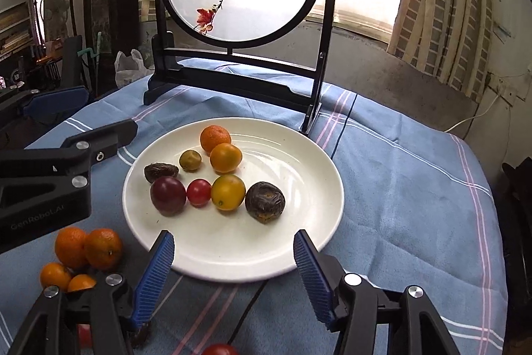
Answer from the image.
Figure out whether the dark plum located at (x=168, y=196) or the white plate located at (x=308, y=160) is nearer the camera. That would be the dark plum.
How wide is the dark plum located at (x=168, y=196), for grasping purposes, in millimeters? That'd be about 39 millimeters.
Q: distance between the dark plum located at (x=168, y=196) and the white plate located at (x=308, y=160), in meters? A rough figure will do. I get 0.19 meters.
